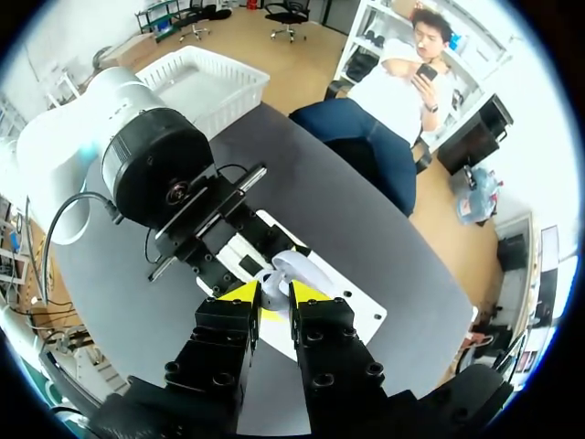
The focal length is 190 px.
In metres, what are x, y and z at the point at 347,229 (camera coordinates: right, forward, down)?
(0.116, 0.326, 0.028)

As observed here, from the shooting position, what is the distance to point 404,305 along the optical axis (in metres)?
0.293

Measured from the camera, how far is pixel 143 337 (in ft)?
0.738

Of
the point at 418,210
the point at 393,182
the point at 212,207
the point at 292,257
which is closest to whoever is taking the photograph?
the point at 292,257

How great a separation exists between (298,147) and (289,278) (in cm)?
29.9

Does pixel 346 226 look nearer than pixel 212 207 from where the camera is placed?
No

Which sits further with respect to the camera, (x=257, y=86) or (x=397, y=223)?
(x=397, y=223)

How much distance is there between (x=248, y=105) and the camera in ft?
1.172

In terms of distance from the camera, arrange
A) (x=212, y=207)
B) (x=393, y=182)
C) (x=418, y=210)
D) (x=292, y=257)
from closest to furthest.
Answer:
(x=292, y=257)
(x=212, y=207)
(x=393, y=182)
(x=418, y=210)

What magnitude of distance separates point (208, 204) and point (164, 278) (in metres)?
0.224

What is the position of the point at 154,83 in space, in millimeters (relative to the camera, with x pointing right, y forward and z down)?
(-368, 371, -374)

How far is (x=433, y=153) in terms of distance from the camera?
1446 millimetres

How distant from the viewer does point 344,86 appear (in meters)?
0.738

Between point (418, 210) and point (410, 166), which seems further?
point (418, 210)

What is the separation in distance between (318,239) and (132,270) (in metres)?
0.338

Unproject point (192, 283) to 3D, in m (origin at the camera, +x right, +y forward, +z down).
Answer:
(-0.142, 0.270, 0.112)

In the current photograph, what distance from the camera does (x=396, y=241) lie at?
1.081 ft

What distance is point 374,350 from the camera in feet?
0.861

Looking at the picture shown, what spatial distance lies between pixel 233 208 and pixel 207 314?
78 millimetres

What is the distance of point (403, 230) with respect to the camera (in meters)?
0.339

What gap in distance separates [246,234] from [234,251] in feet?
0.520

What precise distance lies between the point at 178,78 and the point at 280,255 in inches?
23.58

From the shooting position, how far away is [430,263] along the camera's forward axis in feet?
1.064
